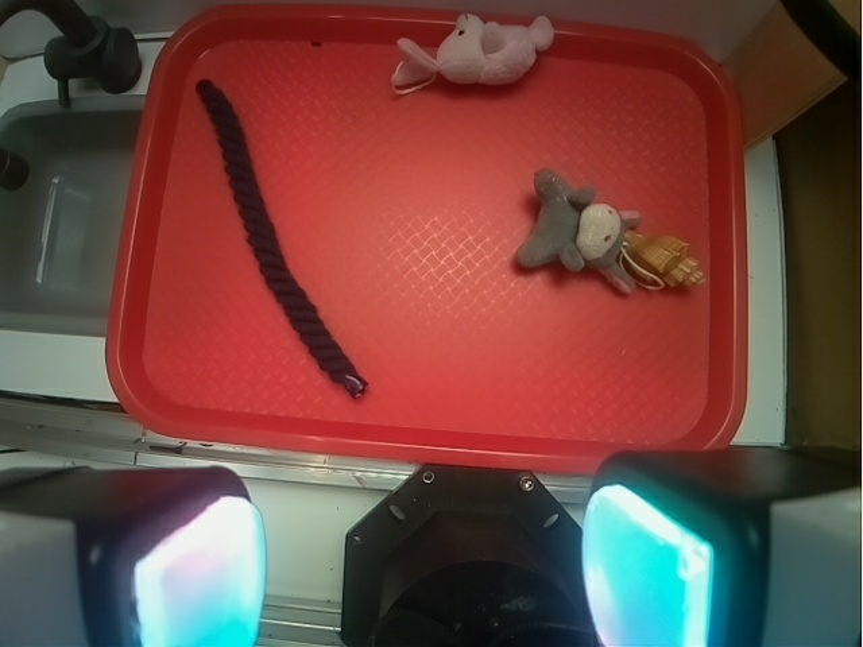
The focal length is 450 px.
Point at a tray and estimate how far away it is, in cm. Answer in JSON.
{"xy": [432, 432], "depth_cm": 28.5}
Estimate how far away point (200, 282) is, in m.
0.299
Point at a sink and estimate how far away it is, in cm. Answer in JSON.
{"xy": [54, 217], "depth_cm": 32.0}
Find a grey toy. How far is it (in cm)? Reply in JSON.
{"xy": [573, 233], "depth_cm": 27.3}
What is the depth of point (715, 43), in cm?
29.3
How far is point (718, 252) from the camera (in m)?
0.292
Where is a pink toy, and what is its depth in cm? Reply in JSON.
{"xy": [472, 51], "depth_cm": 27.9}
